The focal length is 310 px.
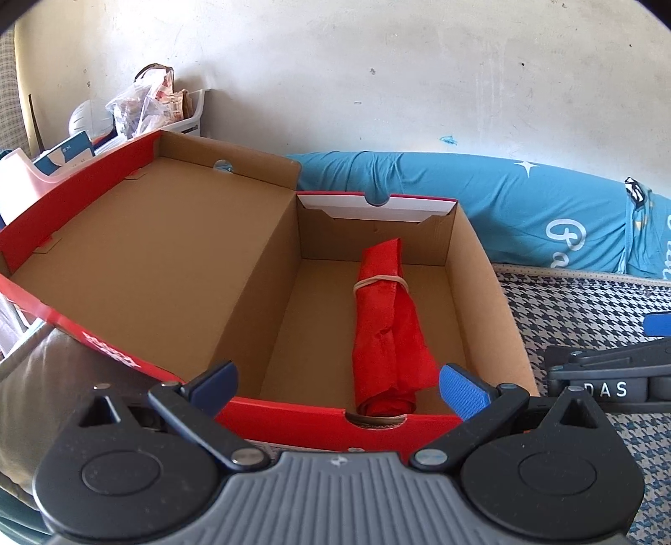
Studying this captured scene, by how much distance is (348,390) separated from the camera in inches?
13.11

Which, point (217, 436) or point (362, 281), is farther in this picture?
point (362, 281)

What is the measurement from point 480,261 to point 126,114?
2.000 ft

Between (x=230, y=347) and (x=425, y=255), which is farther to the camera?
(x=425, y=255)

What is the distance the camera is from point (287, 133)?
536 mm

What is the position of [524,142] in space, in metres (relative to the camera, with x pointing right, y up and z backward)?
(0.334, 0.269, -0.447)

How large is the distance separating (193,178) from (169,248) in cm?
16.1

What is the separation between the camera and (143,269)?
253 mm

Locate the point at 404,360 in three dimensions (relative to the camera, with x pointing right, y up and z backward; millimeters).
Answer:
(63, -65, -295)

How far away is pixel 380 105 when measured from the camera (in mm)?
476

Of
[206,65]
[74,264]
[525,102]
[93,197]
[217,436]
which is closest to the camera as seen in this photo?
[217,436]

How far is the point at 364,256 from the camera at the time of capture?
17.31 inches

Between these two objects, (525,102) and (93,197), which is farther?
(525,102)

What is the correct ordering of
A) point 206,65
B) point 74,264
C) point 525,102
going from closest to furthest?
point 74,264 → point 525,102 → point 206,65

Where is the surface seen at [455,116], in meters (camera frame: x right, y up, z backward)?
(0.201, 0.304, -0.457)

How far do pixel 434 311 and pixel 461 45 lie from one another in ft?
1.463

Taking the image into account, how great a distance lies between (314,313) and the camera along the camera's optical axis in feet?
1.383

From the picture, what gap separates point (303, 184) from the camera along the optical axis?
0.495 meters

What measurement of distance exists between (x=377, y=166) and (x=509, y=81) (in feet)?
0.961

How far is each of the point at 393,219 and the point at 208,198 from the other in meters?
0.259

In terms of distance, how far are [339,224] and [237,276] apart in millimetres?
221

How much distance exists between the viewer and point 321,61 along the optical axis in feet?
1.447

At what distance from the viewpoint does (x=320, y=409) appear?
18.8 cm
